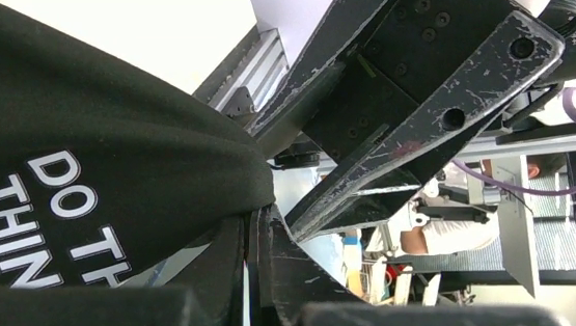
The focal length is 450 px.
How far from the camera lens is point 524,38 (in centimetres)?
16.1

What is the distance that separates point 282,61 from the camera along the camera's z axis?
82.9 centimetres

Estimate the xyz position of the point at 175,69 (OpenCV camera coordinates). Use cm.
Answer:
(-12.8, -10.7, 50.1)

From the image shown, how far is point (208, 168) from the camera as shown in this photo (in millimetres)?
150

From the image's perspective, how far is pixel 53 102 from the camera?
146 mm

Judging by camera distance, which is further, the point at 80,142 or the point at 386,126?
the point at 386,126

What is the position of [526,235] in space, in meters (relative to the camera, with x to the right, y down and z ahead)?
(0.510, 0.155, 1.000)

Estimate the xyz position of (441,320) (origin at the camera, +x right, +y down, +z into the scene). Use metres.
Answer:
(0.011, 0.011, 0.033)

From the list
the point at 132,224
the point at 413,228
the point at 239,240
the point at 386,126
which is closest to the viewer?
the point at 239,240

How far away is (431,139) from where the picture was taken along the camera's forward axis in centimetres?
16.8

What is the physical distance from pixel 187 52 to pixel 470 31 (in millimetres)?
408

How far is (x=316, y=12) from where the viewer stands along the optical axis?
0.790m

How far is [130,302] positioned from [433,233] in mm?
1590

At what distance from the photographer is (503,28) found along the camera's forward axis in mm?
163

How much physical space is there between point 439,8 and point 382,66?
0.032 metres

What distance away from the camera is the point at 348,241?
1061mm

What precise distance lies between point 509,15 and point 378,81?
0.056 meters

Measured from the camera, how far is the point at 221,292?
3.00 inches

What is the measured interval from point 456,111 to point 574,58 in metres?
0.099

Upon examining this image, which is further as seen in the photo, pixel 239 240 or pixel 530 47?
pixel 530 47

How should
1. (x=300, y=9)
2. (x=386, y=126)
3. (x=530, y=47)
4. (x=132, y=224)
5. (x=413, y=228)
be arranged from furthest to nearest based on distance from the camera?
(x=413, y=228)
(x=300, y=9)
(x=386, y=126)
(x=530, y=47)
(x=132, y=224)

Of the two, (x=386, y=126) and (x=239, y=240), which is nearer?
(x=239, y=240)

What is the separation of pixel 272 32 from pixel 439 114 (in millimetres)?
675
